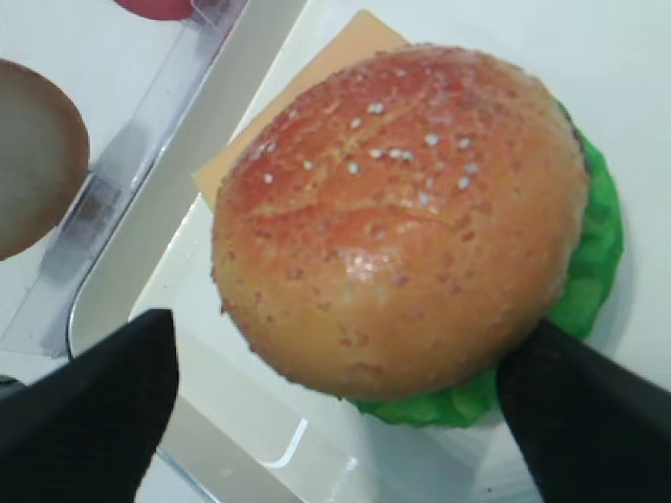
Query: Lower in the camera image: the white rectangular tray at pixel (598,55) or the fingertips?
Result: The fingertips.
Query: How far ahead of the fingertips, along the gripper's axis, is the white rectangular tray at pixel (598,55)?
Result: 9.7 cm.
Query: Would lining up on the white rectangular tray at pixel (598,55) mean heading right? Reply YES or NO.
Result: YES.
